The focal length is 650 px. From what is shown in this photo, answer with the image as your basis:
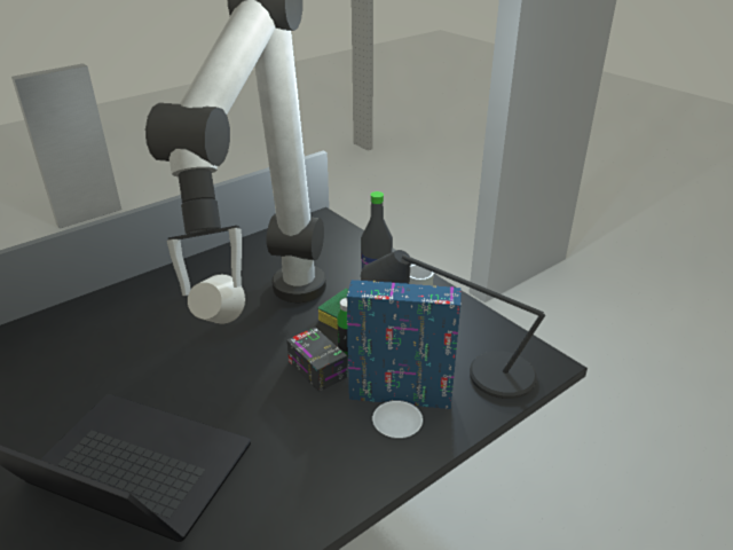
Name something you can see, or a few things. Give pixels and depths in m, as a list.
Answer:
- cup [217,299]: 1.128 m
- box [402,343]: 1.249 m
- bowl [397,419]: 1.299 m

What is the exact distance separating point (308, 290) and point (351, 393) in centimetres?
36.9

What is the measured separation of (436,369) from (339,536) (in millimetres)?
366

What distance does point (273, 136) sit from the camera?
1.390 m

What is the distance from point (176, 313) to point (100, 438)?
42.3 cm

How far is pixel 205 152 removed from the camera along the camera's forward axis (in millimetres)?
1131

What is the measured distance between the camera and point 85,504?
3.702ft

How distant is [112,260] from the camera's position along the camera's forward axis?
168.3cm

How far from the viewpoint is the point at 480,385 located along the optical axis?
1366 mm

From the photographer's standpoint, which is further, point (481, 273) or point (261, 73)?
point (481, 273)

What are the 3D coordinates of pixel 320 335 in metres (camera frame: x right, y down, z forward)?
(-0.103, 0.133, 1.429)

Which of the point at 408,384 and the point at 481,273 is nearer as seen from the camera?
the point at 408,384

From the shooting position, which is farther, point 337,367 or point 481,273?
point 481,273

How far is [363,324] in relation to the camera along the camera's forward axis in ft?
4.059

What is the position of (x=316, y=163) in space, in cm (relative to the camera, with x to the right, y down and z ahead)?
(-15.3, -34.2, 197.5)

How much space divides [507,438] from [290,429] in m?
1.170

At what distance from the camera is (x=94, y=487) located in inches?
36.36

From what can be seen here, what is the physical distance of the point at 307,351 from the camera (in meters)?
1.384
